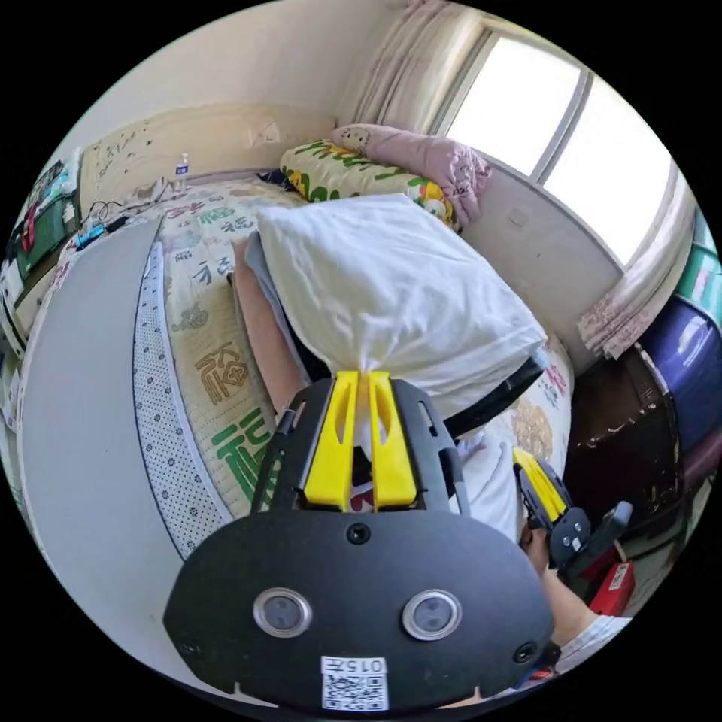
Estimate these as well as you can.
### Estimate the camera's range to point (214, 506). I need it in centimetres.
Approx. 19.2 cm

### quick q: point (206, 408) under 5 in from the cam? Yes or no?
No

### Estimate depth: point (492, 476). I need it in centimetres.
Approx. 22.1 cm

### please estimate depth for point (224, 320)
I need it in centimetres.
Approx. 34.7 cm

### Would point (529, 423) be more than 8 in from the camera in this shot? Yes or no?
Yes

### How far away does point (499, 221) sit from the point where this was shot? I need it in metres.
Approx. 0.947 m

